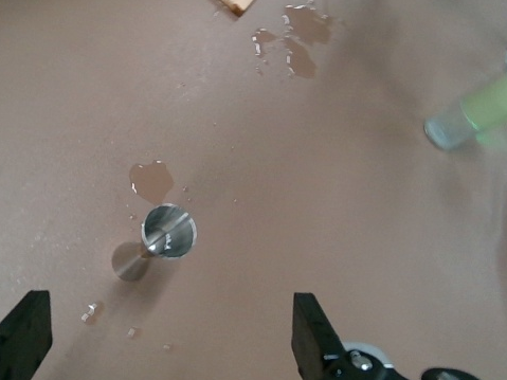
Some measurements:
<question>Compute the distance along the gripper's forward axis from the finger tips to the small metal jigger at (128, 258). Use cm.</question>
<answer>26.8</answer>
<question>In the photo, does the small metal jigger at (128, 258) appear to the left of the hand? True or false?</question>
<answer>true</answer>
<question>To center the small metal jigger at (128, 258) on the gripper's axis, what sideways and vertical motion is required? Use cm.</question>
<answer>left 6.6, down 8.4</answer>
